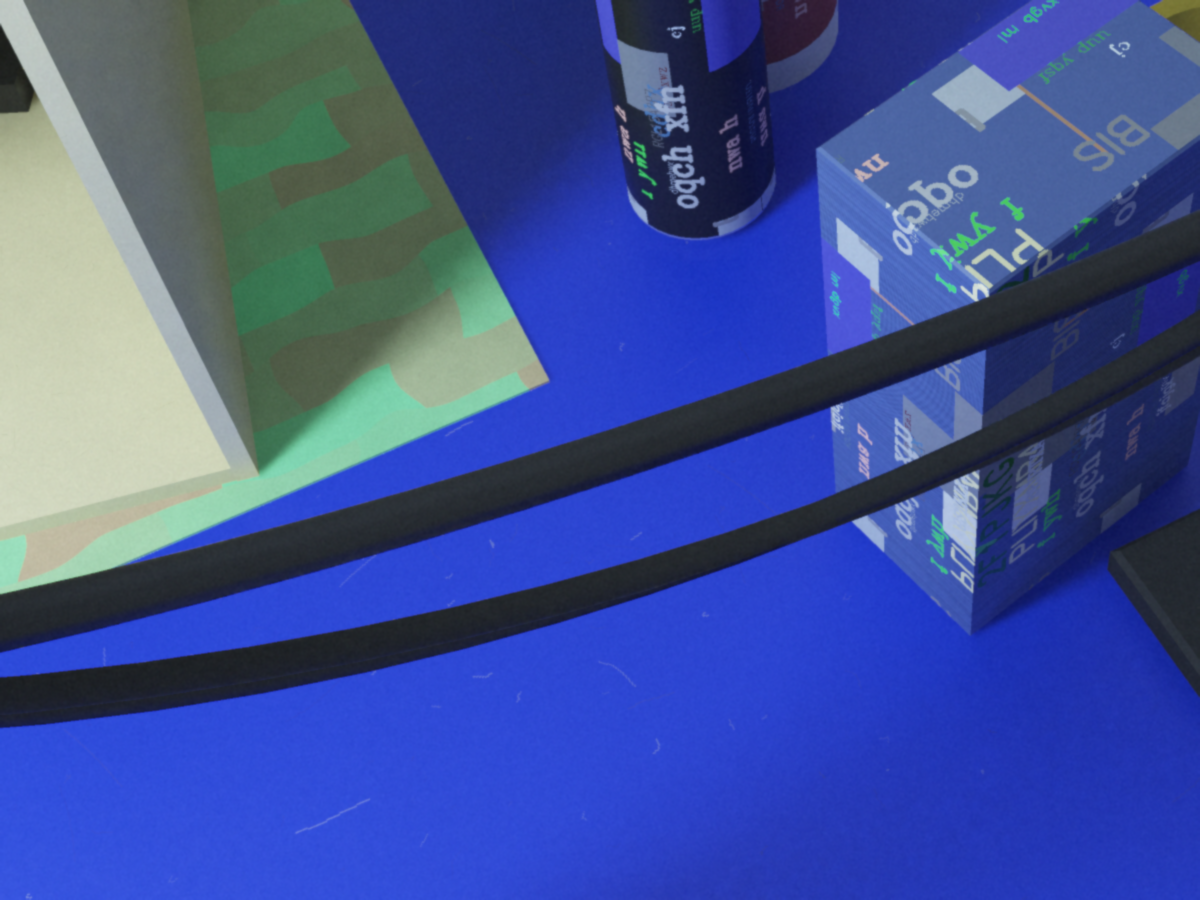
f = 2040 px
Operator: Estimate how far from the lens the box at (986, 216) is. Give it in cm.
Robot: around 49.2cm
Operator: Straight-line distance, the surface at (866, 387) to the box at (986, 216)? Give it in cm.
Robot: around 11.1cm
Operator: Which lies at a shorter distance from the camera: the surface at (288, 635) or the surface at (499, 19)?
Robot: the surface at (288, 635)
